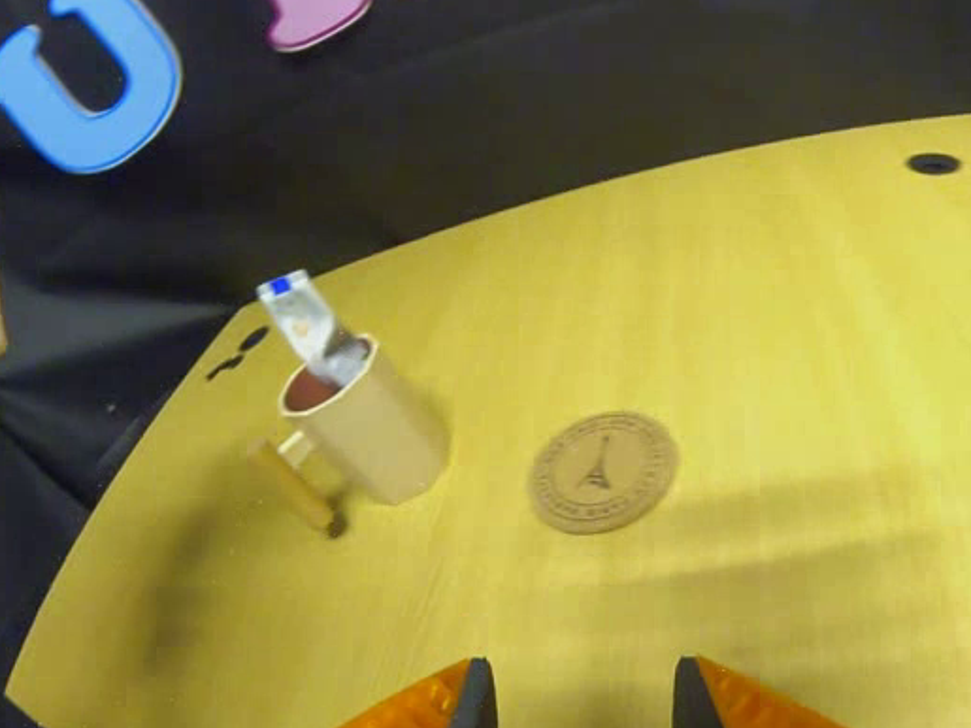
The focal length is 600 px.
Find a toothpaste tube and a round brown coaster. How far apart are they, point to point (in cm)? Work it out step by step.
Toothpaste tube: pixel (298, 321), depth ≈ 35.6 cm
Round brown coaster: pixel (600, 470), depth ≈ 35.3 cm
Difference across the image ≈ 21.7 cm
Depth difference = 35.6 − 35.3 = 0.3 cm
Straight-line distance = √(difference across the image² + depth difference²) = √(21.7² + 0.3²) = 21.7 cm
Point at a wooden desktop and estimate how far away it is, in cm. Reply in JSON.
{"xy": [888, 464], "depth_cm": 27.0}
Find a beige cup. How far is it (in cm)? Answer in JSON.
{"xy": [372, 419], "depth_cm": 36.2}
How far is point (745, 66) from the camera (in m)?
0.54
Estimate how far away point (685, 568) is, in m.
0.28
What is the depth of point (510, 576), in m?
0.32
